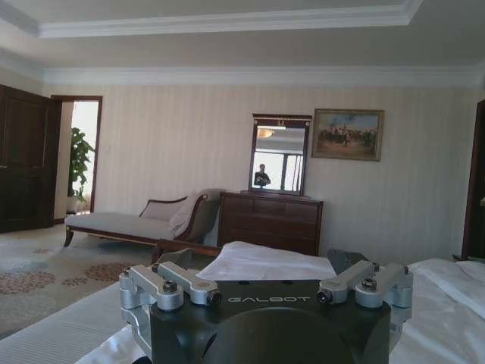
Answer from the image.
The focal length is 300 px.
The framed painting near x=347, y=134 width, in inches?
Looks like 30.4 in.
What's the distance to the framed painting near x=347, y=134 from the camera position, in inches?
Somewhere near 140.1 in.
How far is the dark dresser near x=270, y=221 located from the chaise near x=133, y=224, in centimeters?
The distance is about 162.2 cm.
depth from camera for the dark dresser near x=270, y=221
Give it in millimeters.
It's 3303 mm away.
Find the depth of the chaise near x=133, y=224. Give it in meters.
Estimated at 3.538 m.
